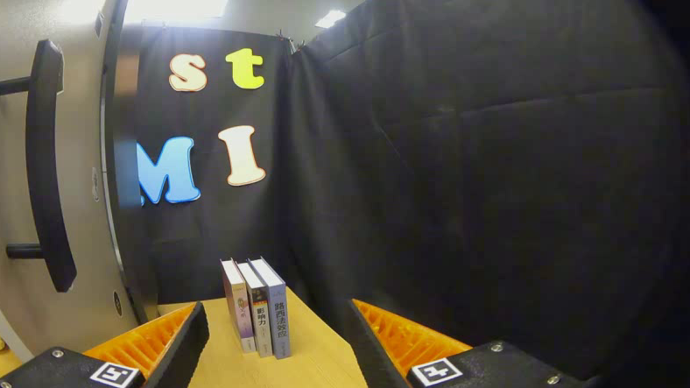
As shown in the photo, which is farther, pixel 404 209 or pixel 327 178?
pixel 327 178

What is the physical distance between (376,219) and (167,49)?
1252 millimetres

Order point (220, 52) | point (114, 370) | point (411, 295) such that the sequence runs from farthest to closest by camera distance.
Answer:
point (220, 52)
point (411, 295)
point (114, 370)

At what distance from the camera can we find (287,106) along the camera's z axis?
1.238m

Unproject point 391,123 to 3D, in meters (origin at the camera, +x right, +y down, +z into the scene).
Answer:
(0.159, -0.253, 0.874)

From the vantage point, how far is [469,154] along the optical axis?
0.678 m

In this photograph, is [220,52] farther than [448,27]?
Yes

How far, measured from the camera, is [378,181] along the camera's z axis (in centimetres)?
94.8

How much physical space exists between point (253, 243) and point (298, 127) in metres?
0.600

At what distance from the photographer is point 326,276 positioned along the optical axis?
1.065 m

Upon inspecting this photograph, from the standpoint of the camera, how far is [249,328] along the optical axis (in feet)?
1.765

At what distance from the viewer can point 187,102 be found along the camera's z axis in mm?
998

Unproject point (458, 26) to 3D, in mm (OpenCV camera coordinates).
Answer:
(354, -504, 609)

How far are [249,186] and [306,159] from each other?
27.3 centimetres

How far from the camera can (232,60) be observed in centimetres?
114.1

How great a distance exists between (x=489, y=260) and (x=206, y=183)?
1.025m

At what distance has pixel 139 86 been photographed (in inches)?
34.25

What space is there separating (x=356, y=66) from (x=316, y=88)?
0.276m

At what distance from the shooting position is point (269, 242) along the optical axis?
3.672 ft

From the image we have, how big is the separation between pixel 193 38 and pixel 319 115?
77.9cm

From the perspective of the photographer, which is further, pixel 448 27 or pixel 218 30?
pixel 218 30

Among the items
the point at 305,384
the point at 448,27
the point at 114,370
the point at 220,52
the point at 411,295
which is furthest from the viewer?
the point at 220,52

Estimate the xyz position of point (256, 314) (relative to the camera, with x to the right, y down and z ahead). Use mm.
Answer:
(-166, 286, 509)
